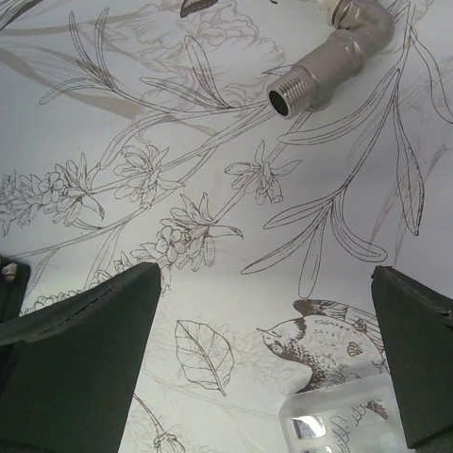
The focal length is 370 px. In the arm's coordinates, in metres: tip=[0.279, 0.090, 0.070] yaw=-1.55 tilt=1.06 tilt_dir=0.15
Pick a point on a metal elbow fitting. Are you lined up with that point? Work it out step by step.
Metal elbow fitting: at (363, 23)
Going straight down, the gripper lands at: (287, 278)
Error right in the picture ≈ 0.048 m
Error up in the picture ≈ 0.133 m
Picture right, in the arm's axes = (cos(yaw), sin(yaw)) = (cos(-1.55), sin(-1.55)) = (0.021, -1.000)
Picture up, in the arm's axes = (-sin(yaw), cos(yaw)) = (1.000, 0.021)
Move = error right × picture right + error up × picture up = 0.048 × (0.021, -1.000) + 0.133 × (1.000, 0.021) = (0.134, -0.045) m
Target = tip + move = (0.279, 0.090) + (0.134, -0.045) = (0.413, 0.045) m
Distance to move = √(0.134² + (-0.045)²) = 0.141 m
Lined up (within 0.02 m)? 0.141 ≥ 0.02, so no
